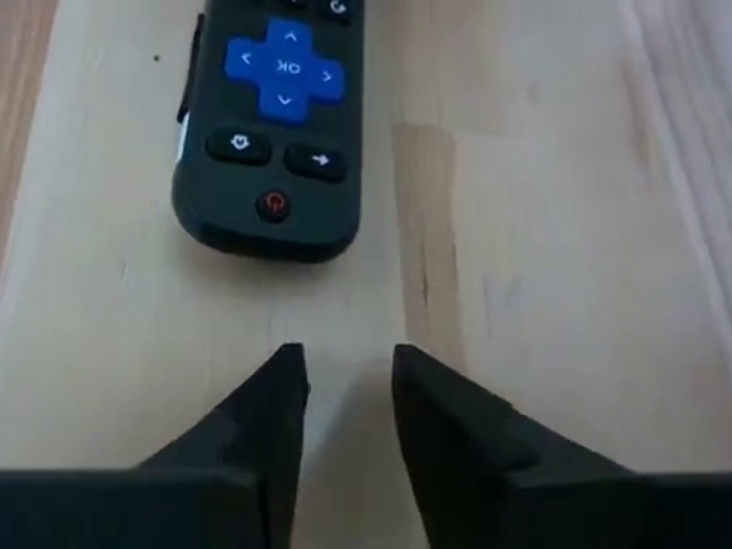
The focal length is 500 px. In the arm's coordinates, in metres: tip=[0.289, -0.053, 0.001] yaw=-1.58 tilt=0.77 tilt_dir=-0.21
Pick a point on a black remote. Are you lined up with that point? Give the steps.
Black remote: pixel (266, 177)
Going straight down, the gripper lands at: (348, 367)
Gap right in the picture ≈ -0.021 m
Gap up in the picture ≈ 0.033 m
Picture right, in the arm's axes = (cos(yaw), sin(yaw)) = (cos(-1.58), sin(-1.58)) = (-0.009, -1.000)
Picture up, in the arm's axes = (-sin(yaw), cos(yaw)) = (1.000, -0.009)
Move = gap right · picture right + gap up · picture up = -0.021 · (-0.009, -1.000) + 0.033 · (1.000, -0.009) = (0.033, 0.021) m
Target = tip + move = (0.289, -0.053) + (0.033, 0.021) = (0.322, -0.032) m
Distance to move = √(0.033² + 0.021²) = 0.039 m
Lined up (within 0.02 m)? 0.039 ≥ 0.02, so no
